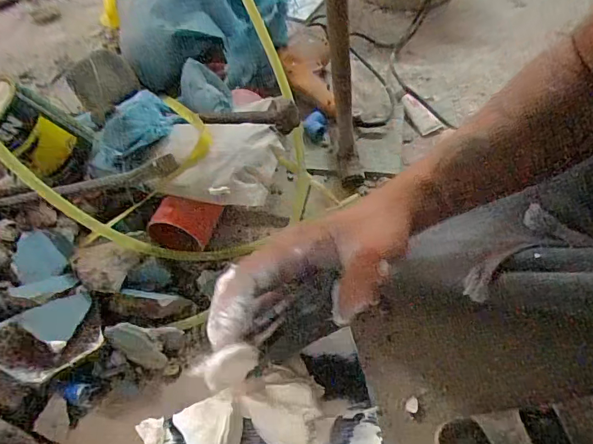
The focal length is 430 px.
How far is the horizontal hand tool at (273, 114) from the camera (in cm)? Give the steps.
Opposite edges: (200, 114), (296, 127)
True size across the line of sight ≈ 13.1 cm
Size in pixels = sqrt((296 - 200)^2 + (127 - 114)^2) = 97 px
Distance from the camera = focal length * true size / size in pixels = 430 * 13.1 / 97 = 58.1 cm
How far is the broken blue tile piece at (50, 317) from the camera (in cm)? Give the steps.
Opposite edges: (18, 323), (91, 299)
True size across the line of sight ≈ 8.8 cm
Size in pixels = sqrt((91 - 18)^2 + (323 - 299)^2) = 77 px
Distance from the camera = focal length * true size / size in pixels = 430 * 8.8 / 77 = 49.1 cm
